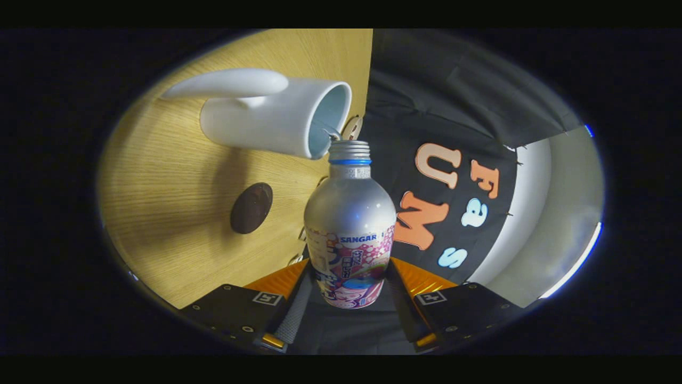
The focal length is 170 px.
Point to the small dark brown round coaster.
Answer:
(251, 208)

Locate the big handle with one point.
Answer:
(272,114)

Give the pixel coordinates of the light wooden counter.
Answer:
(165, 181)

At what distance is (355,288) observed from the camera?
11.3cm
